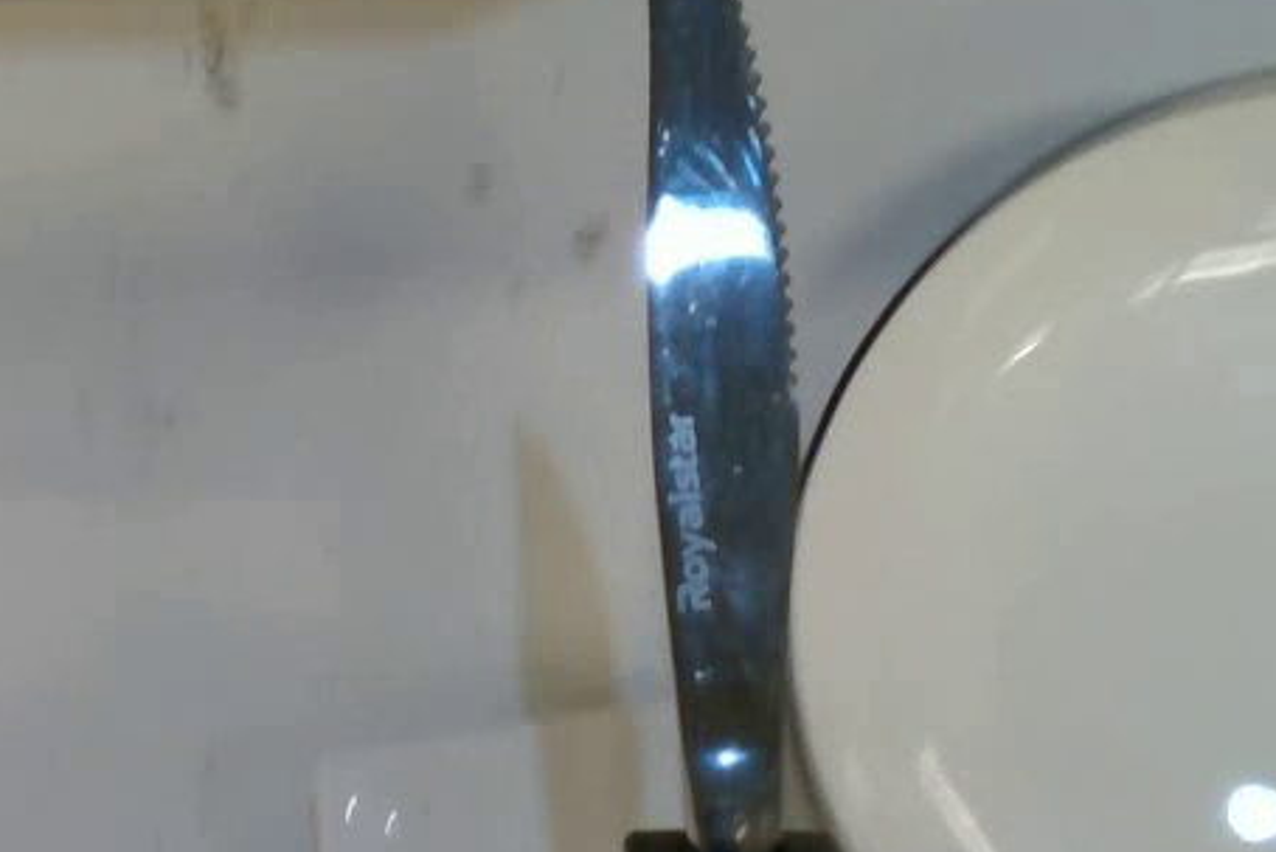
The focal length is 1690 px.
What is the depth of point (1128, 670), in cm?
29.3
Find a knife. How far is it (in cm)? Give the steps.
Pixel: (712, 440)
Edge pixels: (654, 404), (791, 395)
Apparent size = sqrt((791 - 654)^2 + (404 - 395)^2) = 137 px
Real size: about 1.4 cm
Distance from the camera = focal length * real size / apparent size = 1690 * 1.4 / 137 = 17.3 cm
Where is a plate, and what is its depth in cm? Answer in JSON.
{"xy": [1077, 608], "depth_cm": 29.7}
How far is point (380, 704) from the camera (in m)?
0.325
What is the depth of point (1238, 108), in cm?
29.7
